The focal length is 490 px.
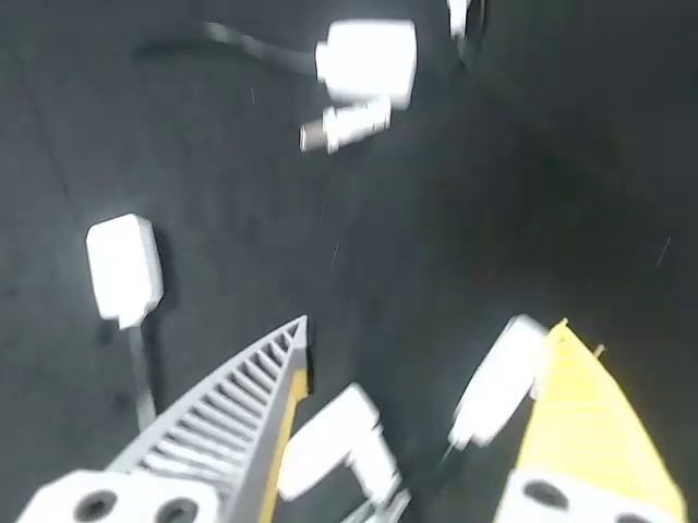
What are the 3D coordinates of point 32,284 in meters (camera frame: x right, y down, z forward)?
(-0.190, 0.018, 0.310)

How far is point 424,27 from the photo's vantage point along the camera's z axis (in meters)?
0.322

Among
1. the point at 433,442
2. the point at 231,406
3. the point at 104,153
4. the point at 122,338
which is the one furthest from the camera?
the point at 104,153

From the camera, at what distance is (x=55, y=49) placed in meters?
0.352

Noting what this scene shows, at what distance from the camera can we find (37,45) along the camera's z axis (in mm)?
355

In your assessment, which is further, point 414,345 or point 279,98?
point 279,98

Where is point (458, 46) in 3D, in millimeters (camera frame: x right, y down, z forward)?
(77, -133, 316)

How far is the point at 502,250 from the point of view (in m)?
0.284

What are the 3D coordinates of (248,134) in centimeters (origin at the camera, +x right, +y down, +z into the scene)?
(-5.7, -7.8, 31.9)

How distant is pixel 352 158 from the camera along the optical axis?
307 mm

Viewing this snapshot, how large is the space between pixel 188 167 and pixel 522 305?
22.0cm

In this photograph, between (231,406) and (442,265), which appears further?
(442,265)

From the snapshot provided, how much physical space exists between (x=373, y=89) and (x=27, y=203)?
0.235 metres

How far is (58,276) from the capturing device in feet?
1.016

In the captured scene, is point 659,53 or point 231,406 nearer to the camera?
point 231,406

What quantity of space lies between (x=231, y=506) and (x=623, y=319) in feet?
0.845

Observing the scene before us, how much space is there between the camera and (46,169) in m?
0.330

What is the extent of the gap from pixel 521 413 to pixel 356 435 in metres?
0.088

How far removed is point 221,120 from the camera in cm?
32.4

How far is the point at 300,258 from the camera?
0.968ft

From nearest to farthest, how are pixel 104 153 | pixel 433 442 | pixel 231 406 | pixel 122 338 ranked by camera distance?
pixel 231 406, pixel 433 442, pixel 122 338, pixel 104 153

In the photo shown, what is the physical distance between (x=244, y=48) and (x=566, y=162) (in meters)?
0.218

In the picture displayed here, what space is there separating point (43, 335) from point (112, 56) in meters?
0.193
